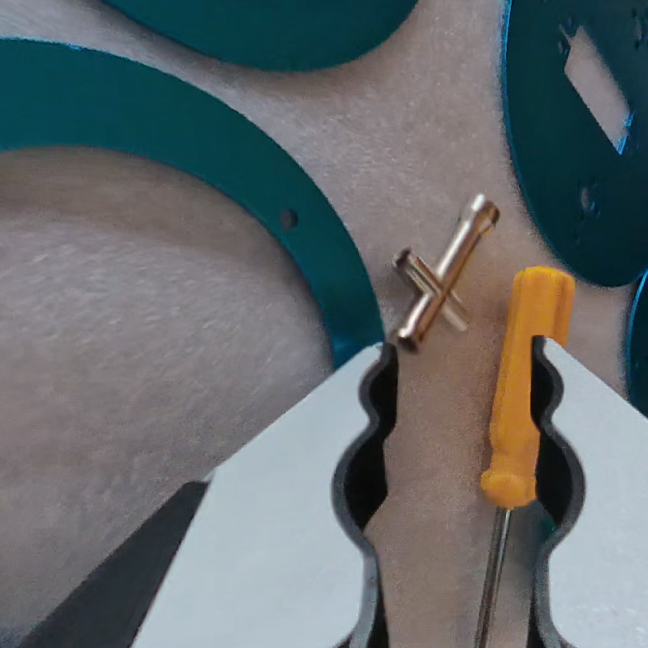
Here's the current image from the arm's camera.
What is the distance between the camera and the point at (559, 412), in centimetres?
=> That's 10.1 centimetres.
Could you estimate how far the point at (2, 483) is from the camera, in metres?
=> 0.115 metres or so.
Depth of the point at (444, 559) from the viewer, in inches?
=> Estimated at 6.9 inches.
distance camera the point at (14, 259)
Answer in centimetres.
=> Somewhere near 11.7 centimetres.
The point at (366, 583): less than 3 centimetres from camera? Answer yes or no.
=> No.
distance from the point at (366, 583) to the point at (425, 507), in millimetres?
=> Straight line: 99 millimetres.
